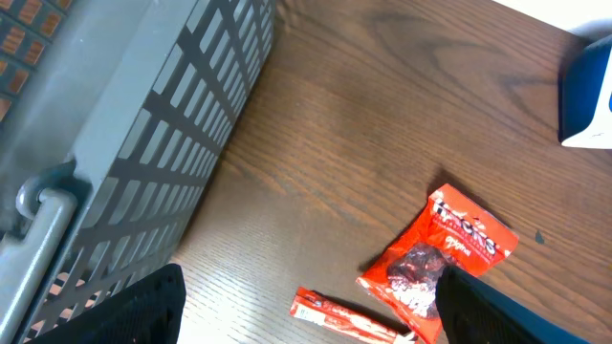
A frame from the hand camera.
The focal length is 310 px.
Before approaching the grey plastic basket at pixel (x=128, y=105), how far must I move horizontally and vertically to be lined up? Roughly is fine. Say it as you would aloud.
Left by seven centimetres and up by four centimetres

Test item: indicate whether the red snack bag at pixel (x=455, y=234) is located left or right of the gripper.
Right

Would the gripper still be short of the red snack bag at pixel (x=455, y=234) after advancing 14 centimetres in the direction it points? Return a boolean.
True

Determine the axial distance between the fingertips and the grey plastic basket at pixel (x=128, y=105). Roughly is fine. Say it as you would aloud.
Five centimetres

